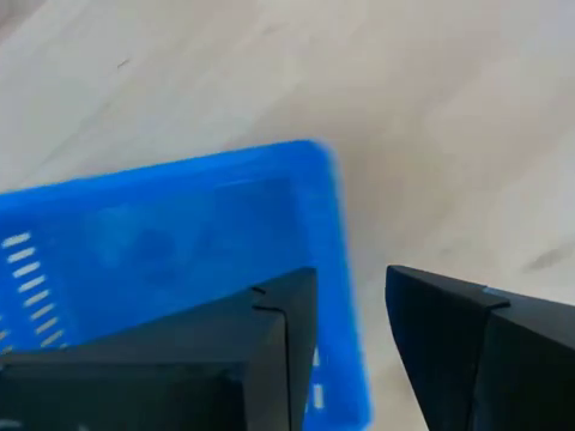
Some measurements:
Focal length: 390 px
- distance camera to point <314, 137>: 0.183 m
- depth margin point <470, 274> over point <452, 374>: 0.134 m
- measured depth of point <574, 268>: 0.197 m
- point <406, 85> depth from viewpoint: 0.177 m
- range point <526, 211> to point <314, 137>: 0.115 m
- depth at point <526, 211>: 0.190 m
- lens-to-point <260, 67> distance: 0.177 m
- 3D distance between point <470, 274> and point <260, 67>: 0.148 m
